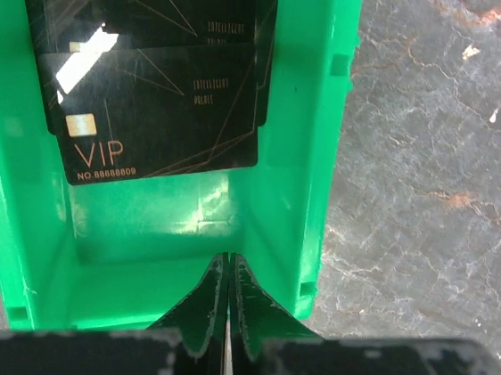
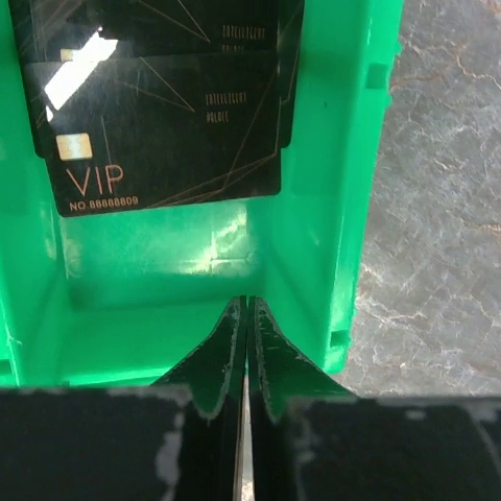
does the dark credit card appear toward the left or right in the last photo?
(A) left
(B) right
(A) left
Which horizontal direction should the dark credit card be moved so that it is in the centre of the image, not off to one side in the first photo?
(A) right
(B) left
(A) right
